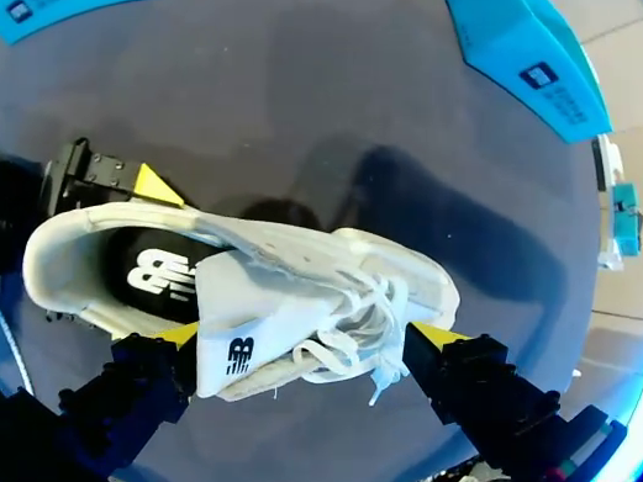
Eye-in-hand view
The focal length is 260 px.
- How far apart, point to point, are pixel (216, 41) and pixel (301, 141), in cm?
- They're about 13.9 centimeters apart.
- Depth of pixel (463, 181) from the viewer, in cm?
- It's roughly 25.1 centimeters from the lens.
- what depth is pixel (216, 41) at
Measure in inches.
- I'd estimate 7.1 inches.
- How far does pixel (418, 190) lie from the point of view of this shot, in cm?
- Somewhere near 23.5 centimeters.
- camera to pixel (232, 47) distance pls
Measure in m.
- 0.184 meters from the camera.
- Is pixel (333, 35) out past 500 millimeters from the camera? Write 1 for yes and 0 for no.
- 0
